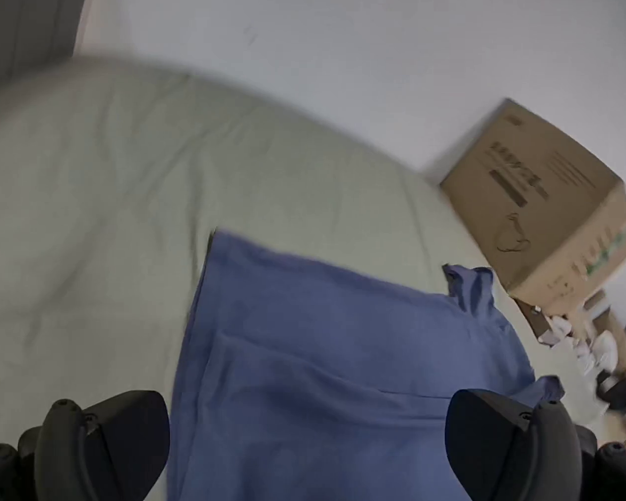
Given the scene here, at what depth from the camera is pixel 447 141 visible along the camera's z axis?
1.013 m

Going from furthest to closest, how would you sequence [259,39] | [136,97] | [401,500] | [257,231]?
1. [259,39]
2. [136,97]
3. [257,231]
4. [401,500]

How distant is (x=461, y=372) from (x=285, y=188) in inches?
16.14

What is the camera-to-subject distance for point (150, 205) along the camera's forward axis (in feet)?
0.996

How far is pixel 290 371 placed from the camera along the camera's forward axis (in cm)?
25.1

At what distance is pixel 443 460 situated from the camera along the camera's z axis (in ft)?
0.801

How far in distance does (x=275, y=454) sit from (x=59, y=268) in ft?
0.857

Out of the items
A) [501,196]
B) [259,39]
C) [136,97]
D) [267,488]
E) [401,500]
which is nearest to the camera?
[267,488]

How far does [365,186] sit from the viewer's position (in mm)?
652

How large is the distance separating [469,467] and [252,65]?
1.006 m

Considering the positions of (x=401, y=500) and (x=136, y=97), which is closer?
(x=401, y=500)

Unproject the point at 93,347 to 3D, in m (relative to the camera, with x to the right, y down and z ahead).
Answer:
(-0.180, 0.077, 0.175)

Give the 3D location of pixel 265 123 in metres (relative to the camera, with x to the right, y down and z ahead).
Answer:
(-0.115, -0.312, 0.641)

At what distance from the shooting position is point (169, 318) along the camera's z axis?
229 millimetres

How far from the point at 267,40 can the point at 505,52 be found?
0.862m

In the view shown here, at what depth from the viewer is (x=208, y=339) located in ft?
0.771

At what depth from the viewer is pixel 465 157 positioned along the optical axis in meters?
1.034

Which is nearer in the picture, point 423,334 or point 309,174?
point 423,334

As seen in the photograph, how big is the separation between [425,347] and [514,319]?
446 millimetres

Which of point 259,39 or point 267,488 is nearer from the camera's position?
point 267,488

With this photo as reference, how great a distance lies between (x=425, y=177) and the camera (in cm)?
110.3

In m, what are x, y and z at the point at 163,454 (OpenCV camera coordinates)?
(-0.054, 0.073, 0.075)

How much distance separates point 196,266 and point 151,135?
28.2 centimetres
